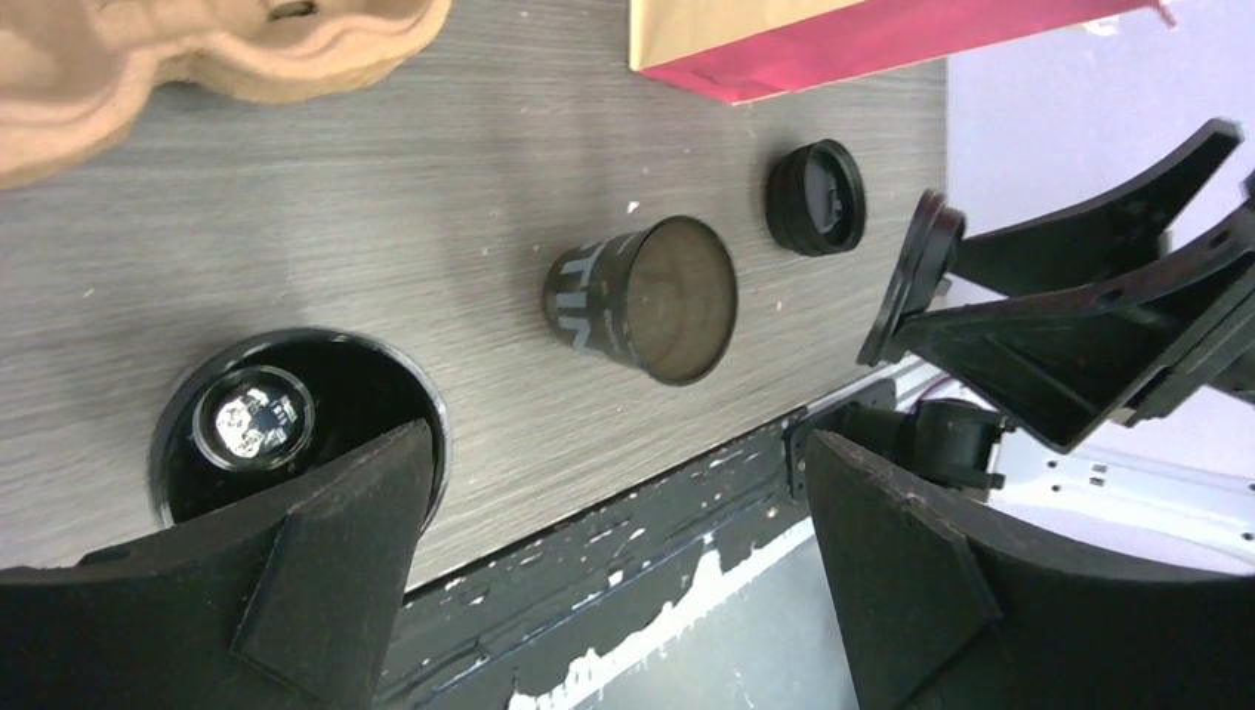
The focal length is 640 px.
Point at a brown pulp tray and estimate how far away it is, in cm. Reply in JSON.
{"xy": [89, 51], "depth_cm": 18.8}
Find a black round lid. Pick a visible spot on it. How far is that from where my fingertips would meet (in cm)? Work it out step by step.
Where the fingertips would meet: pixel (616, 435), depth: about 14.9 cm
Black round lid: pixel (817, 200), depth: about 52.1 cm
Forward = object depth - fingertip depth = 52.1 - 14.9 = 37.2 cm
Right of the fingertips: about 15.8 cm
Down from the fingertips: about -14.7 cm
Straight-line distance = sqrt(forward^2 + right^2 + down^2) = sqrt(37.2^2 + 15.8^2 + (-14.7)^2) = 43.0 cm
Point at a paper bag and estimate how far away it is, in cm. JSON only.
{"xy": [739, 51], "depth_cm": 37.2}
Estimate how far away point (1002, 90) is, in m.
0.715
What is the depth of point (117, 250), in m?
0.250
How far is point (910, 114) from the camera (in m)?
0.682
